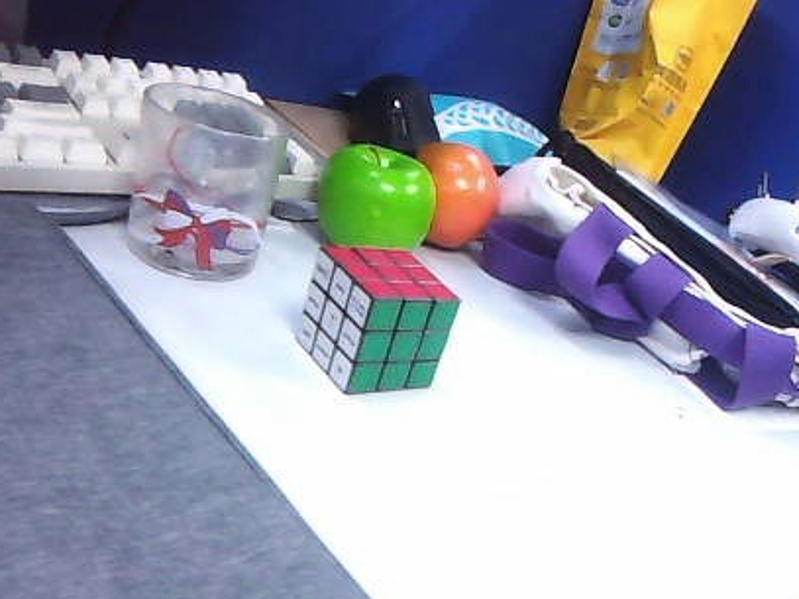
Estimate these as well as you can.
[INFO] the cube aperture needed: 3 in
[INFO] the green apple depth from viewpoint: 23 in
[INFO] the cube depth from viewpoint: 18 in
